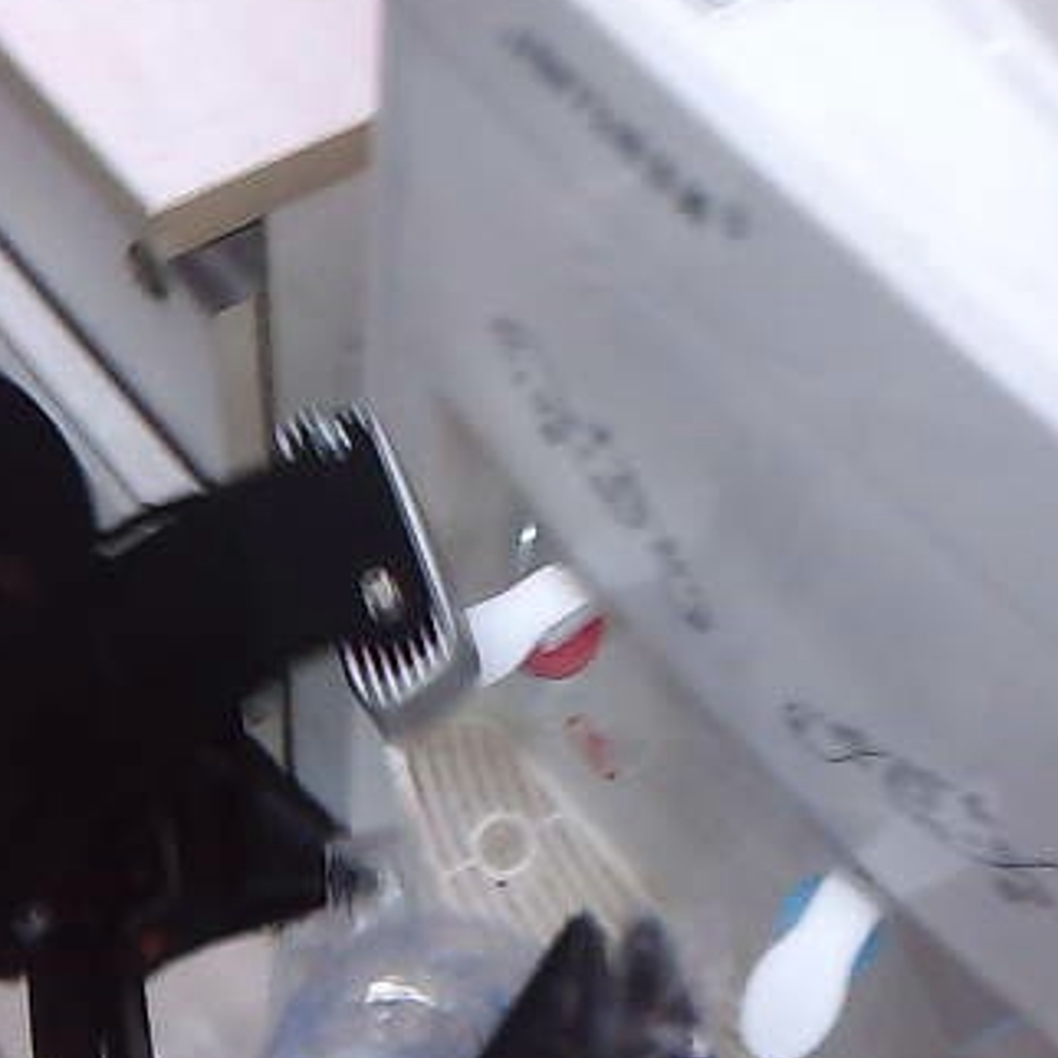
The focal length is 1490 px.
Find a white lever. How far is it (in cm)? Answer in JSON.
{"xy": [796, 993], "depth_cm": 32.8}
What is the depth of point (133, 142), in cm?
49.7
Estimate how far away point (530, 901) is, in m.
0.54
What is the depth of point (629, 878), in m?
0.56
